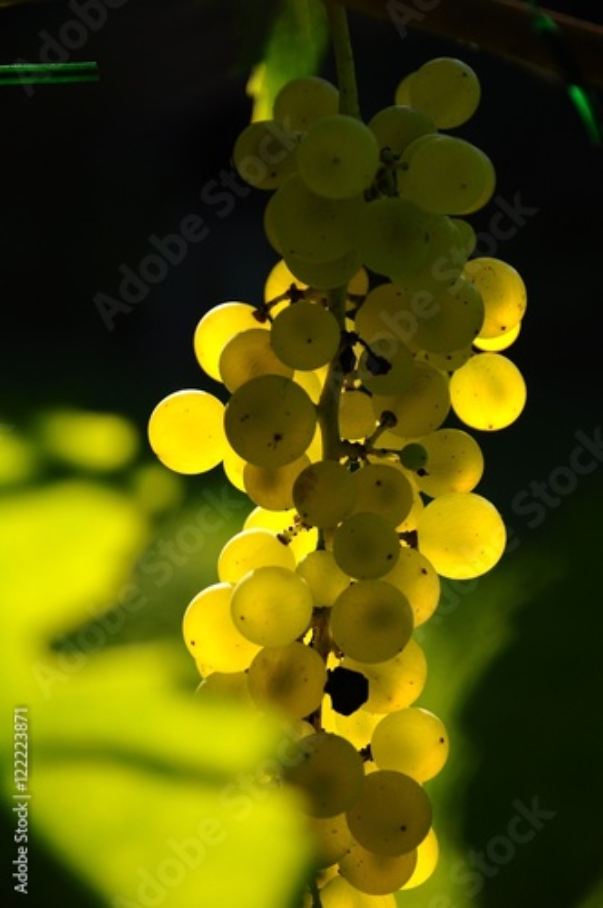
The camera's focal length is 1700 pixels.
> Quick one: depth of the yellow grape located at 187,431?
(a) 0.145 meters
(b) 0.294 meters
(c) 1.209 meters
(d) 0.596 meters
b
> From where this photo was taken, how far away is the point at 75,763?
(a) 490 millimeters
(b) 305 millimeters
b
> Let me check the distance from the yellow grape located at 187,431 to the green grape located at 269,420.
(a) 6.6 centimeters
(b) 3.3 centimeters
b
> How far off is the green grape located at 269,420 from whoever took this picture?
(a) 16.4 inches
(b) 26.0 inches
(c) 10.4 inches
c
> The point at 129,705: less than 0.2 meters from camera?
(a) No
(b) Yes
a
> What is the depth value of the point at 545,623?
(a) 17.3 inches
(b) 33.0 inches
a
